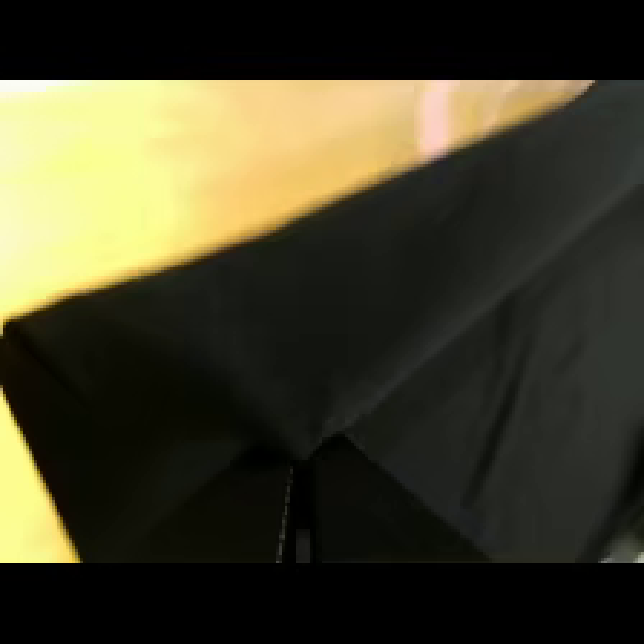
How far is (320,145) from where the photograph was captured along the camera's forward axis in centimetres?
25.9

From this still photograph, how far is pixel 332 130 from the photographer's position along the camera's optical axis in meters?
0.26

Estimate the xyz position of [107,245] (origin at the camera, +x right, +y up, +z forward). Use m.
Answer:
(-0.057, 0.026, 0.204)

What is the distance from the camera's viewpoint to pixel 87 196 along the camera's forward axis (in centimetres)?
19.8

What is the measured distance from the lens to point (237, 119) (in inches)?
9.12

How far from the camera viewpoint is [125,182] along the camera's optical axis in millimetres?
206

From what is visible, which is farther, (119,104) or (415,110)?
(415,110)

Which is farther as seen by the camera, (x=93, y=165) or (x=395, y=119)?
(x=395, y=119)

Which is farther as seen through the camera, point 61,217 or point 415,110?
point 415,110

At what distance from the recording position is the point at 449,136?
0.31m

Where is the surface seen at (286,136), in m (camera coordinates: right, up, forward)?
(-0.005, 0.070, 0.247)

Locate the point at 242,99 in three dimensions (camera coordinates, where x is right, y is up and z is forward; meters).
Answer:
(-0.019, 0.079, 0.232)

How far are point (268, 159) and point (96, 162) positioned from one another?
6.6 centimetres

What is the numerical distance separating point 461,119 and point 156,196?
0.549 feet

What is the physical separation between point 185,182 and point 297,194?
0.162 feet

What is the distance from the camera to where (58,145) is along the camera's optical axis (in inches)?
7.51

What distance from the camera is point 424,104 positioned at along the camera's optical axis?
0.977ft

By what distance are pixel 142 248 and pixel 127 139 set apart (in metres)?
0.03

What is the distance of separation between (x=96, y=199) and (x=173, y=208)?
0.03 meters

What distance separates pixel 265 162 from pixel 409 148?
0.08m

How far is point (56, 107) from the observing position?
0.19 metres
